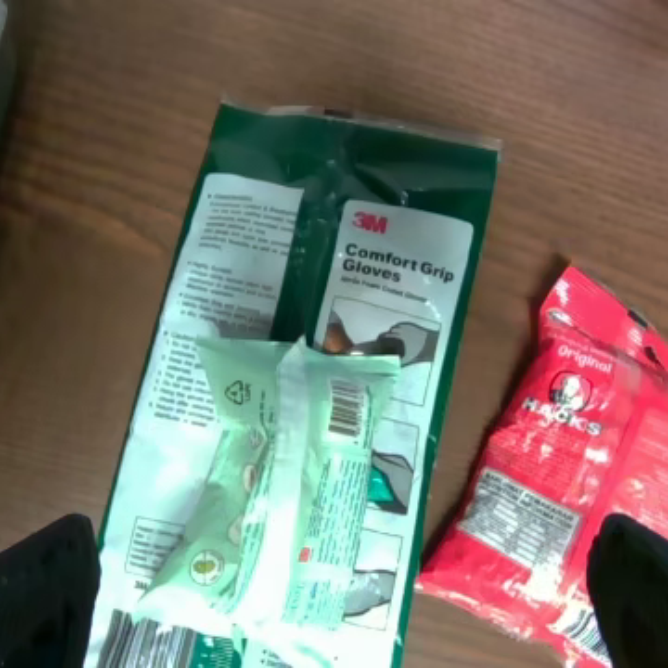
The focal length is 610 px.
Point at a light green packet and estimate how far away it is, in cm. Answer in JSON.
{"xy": [256, 572], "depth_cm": 21.6}
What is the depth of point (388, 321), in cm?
26.8
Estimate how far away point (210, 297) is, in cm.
27.0
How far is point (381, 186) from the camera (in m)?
0.279
